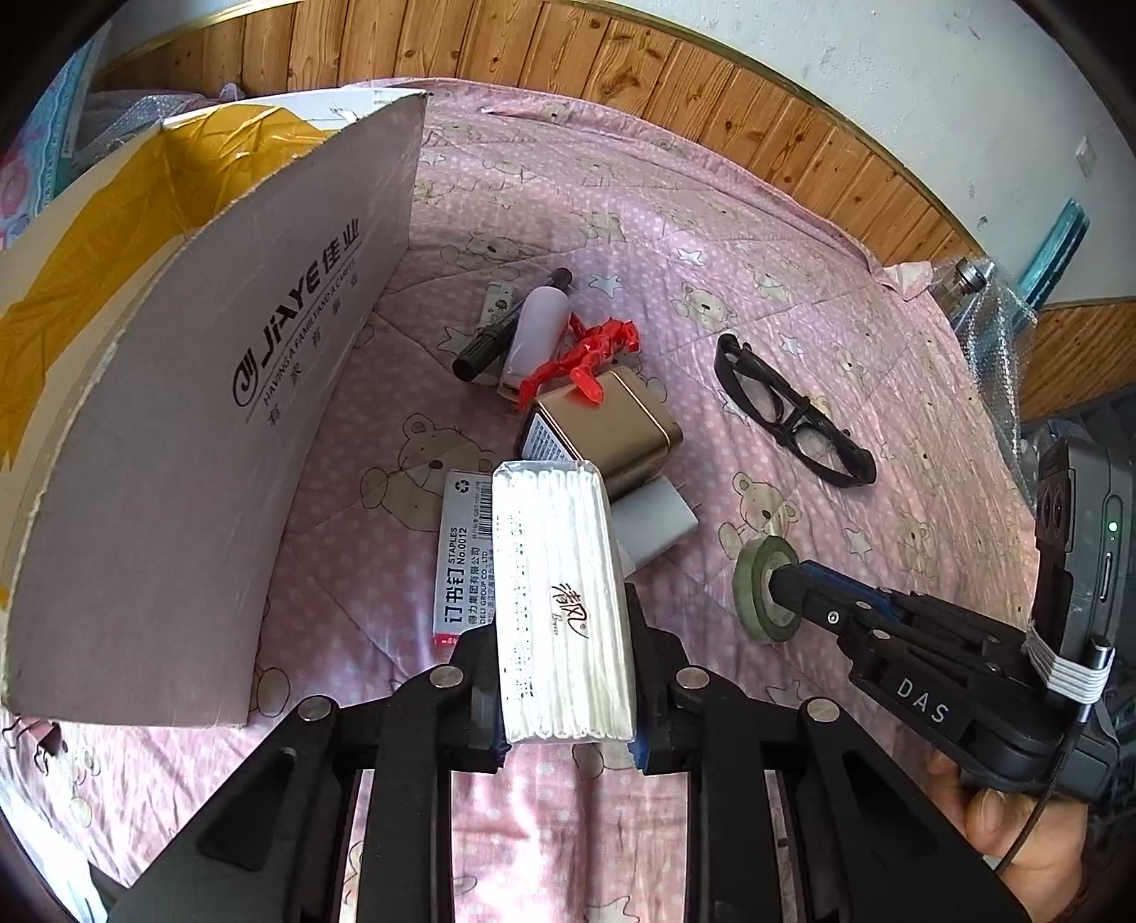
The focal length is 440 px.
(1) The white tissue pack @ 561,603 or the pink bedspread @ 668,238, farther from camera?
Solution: That would be the pink bedspread.
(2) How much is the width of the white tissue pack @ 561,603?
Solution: Maybe 2.3cm.
